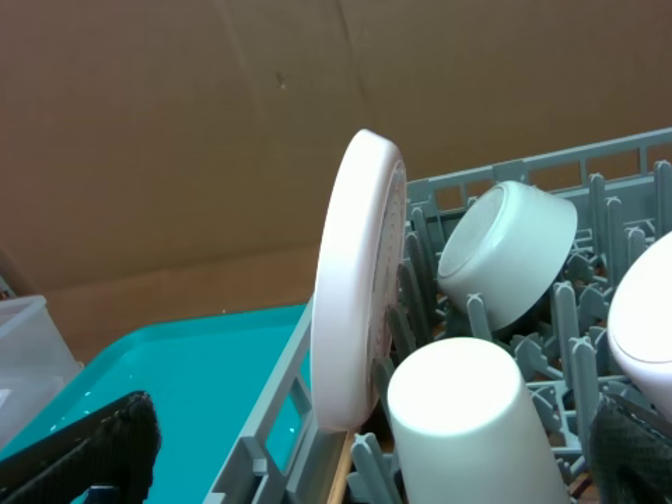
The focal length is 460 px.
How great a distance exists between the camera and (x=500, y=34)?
48.4 cm

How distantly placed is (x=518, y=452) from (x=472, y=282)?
150 millimetres

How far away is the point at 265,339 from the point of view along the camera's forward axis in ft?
1.58

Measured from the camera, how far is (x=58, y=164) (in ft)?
2.48

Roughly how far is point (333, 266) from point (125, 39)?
0.56 m

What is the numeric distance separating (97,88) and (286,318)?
445mm

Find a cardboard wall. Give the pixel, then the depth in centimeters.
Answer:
[209,126], 63.8 centimeters

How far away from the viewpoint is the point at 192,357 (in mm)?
496

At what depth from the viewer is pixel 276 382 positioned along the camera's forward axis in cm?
25.3

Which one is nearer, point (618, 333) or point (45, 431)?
point (618, 333)

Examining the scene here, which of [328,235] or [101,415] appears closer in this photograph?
[101,415]

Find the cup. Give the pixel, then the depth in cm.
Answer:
[468,419], 16.5 cm

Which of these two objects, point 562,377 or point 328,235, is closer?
point 328,235

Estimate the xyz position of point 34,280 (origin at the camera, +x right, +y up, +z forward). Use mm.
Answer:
(-584, -56, 927)

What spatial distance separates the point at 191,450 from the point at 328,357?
0.23 metres

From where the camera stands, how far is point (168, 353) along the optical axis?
1.713 feet

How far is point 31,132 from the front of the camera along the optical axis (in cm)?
73.7

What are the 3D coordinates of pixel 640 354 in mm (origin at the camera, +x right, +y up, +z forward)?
(145, -49, 204)

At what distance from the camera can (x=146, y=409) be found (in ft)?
0.31
